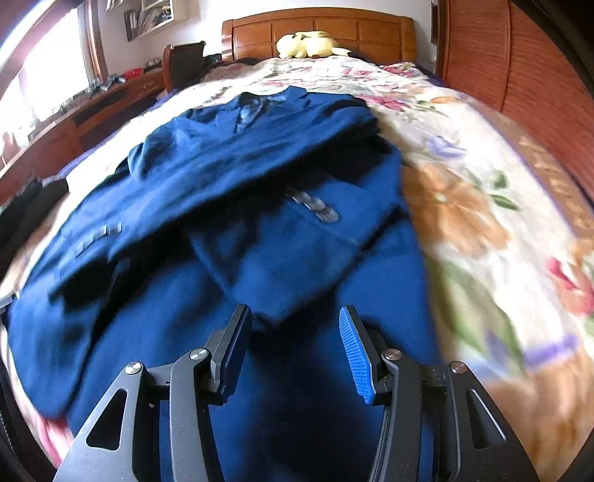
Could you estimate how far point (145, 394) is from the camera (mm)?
51 millimetres
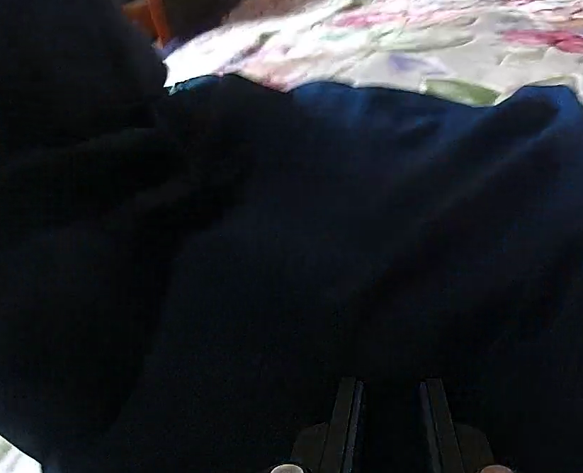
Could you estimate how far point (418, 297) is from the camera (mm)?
135 millimetres
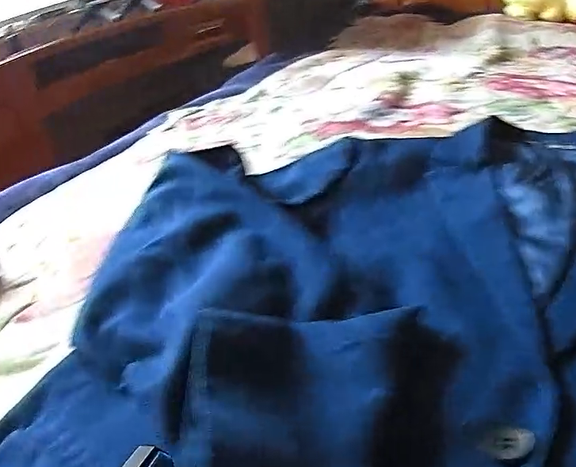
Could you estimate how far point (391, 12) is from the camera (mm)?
1485 millimetres
